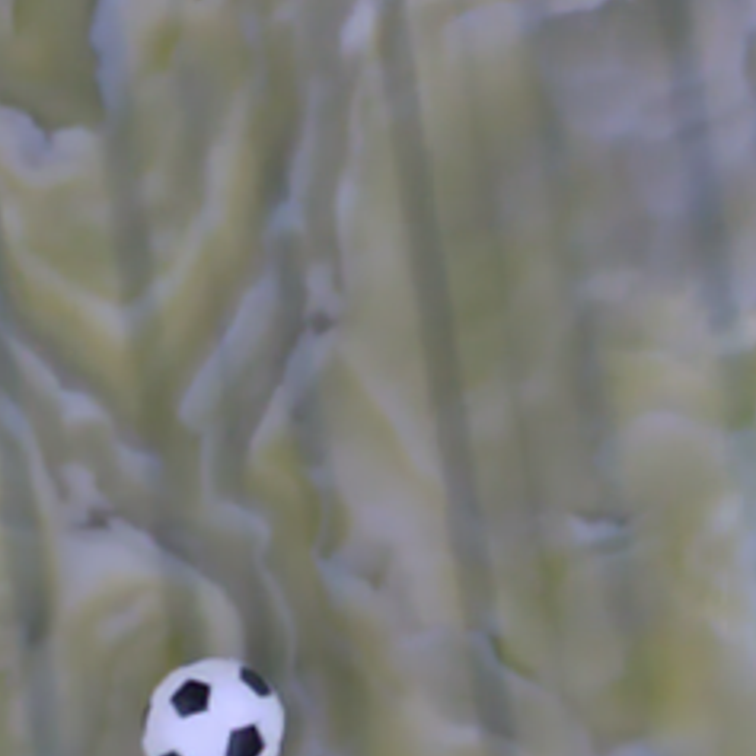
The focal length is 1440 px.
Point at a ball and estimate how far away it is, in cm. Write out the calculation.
Position in the image: (215, 709)
Opposite edges: (145, 728), (282, 728)
Span in the image = 282 - 145 = 137 px
True span ~ 3.4 cm
Depth = focal length * true span / span in the image = 1440 * 3.4 / 137 = 35.7 cm
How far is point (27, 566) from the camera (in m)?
0.387
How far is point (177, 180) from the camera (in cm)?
40.0
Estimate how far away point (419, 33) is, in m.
0.407
